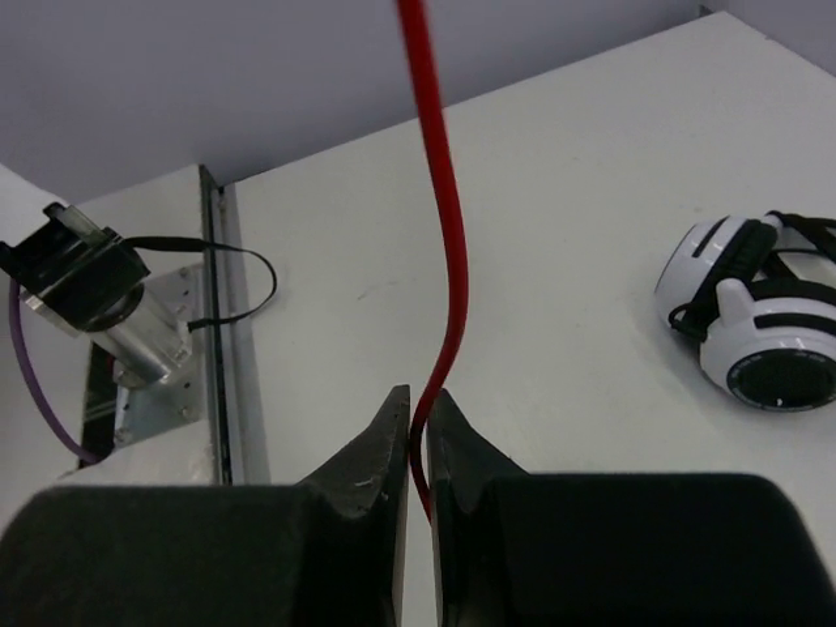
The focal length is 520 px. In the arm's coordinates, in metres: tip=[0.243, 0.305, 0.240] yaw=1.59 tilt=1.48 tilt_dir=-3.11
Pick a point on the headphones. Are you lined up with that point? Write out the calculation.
Headphones: pixel (764, 332)
Going straight down, the gripper lands at: (481, 566)
Offset right in the picture ~ 0.194 m
Offset up in the picture ~ 0.110 m
Picture right, in the arm's axes = (cos(yaw), sin(yaw)) = (cos(1.59), sin(1.59)) = (-0.019, 1.000)
Picture up, in the arm's axes = (-sin(yaw), cos(yaw)) = (-1.000, -0.019)
Move = offset right * picture right + offset up * picture up = 0.194 * (-0.019, 1.000) + 0.110 * (-1.000, -0.019) = (-0.114, 0.192) m
New position = tip + move = (0.243, 0.305) + (-0.114, 0.192) = (0.129, 0.497) m
Length of the move = sqrt((-0.114)**2 + 0.192**2) = 0.223 m
Lined up (within 0.02 m)? 0.223 >= 0.02, so no
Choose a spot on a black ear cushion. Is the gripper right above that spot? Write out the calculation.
Black ear cushion: pixel (773, 288)
Going straight down, the gripper lands at: (481, 566)
Offset right in the picture ~ 0.206 m
Offset up in the picture ~ 0.136 m
Picture right, in the arm's axes = (cos(yaw), sin(yaw)) = (cos(1.59), sin(1.59)) = (-0.019, 1.000)
Picture up, in the arm's axes = (-sin(yaw), cos(yaw)) = (-1.000, -0.019)
Move = offset right * picture right + offset up * picture up = 0.206 * (-0.019, 1.000) + 0.136 * (-1.000, -0.019) = (-0.140, 0.203) m
New position = tip + move = (0.243, 0.305) + (-0.140, 0.203) = (0.103, 0.508) m
Length of the move = sqrt((-0.140)**2 + 0.203**2) = 0.247 m
Lined up (within 0.02 m)? 0.247 >= 0.02, so no
